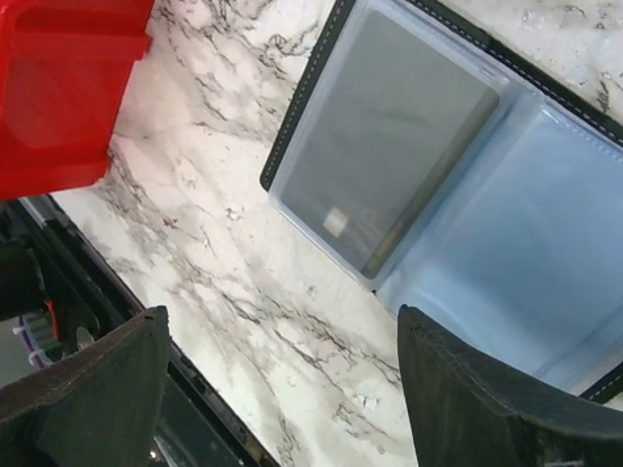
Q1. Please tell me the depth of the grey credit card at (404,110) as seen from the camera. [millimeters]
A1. 175 millimeters.

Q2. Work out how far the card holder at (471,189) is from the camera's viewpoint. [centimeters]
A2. 17.1 centimeters.

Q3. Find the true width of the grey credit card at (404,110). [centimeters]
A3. 5.4 centimeters.

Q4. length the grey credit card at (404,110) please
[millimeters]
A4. 84 millimeters.

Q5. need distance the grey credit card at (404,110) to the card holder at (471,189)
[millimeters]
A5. 35 millimeters.

